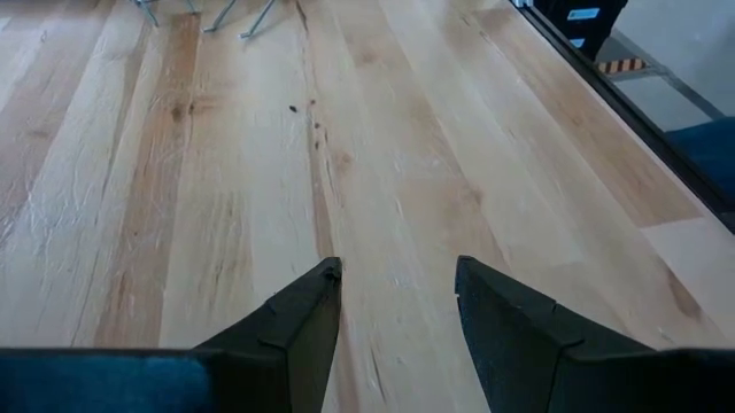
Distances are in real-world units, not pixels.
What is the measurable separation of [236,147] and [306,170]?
0.174ft

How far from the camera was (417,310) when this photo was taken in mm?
184

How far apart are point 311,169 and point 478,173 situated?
10.7 centimetres

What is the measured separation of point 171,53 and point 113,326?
0.244 metres

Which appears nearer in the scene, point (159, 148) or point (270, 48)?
point (159, 148)

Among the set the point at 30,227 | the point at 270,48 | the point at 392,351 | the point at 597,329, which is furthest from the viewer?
the point at 270,48

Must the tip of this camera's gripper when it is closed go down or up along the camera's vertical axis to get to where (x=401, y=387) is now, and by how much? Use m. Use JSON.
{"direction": "down", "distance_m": 0.059}

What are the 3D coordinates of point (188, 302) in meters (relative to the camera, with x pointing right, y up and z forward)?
(-0.090, -0.046, 0.183)

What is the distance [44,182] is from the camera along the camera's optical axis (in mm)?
228

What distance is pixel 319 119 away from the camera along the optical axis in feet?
0.884

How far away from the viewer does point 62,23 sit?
1.134 ft

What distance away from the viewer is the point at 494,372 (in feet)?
0.269

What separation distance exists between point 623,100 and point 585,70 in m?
0.044

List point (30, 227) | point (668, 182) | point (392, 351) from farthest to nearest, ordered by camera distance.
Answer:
1. point (668, 182)
2. point (30, 227)
3. point (392, 351)

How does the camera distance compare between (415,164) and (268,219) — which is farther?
(415,164)

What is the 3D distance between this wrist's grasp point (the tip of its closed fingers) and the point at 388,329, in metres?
0.078

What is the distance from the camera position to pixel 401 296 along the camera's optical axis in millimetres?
188

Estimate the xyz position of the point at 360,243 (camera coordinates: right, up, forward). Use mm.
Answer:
(-5, -19, 206)

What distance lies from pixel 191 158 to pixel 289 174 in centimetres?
6.8

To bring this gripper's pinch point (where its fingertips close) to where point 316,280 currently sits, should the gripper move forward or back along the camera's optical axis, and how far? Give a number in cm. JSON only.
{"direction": "back", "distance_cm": 2.4}

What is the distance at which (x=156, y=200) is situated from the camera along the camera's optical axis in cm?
22.2

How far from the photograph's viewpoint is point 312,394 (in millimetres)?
72

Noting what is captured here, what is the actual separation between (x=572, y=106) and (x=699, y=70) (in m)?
1.926

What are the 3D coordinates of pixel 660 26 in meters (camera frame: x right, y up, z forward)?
(1.449, 0.910, 1.832)

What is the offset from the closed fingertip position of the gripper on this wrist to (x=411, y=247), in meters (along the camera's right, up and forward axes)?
(0.013, -0.002, 0.096)

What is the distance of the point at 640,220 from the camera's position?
0.220 metres

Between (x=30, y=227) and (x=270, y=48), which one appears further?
(x=270, y=48)
